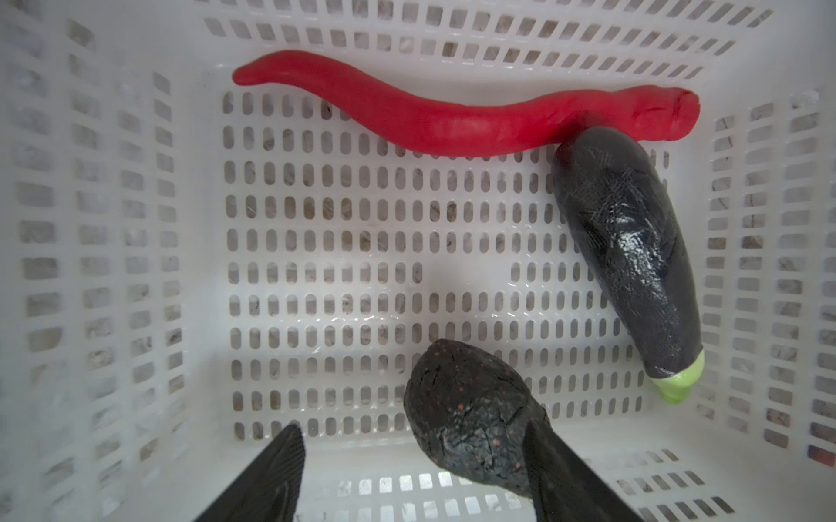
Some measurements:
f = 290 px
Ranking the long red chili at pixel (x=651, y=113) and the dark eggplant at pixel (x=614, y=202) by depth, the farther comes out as the long red chili.
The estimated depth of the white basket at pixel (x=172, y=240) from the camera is twelve centimetres.
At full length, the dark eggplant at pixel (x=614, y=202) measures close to fourteen centimetres.
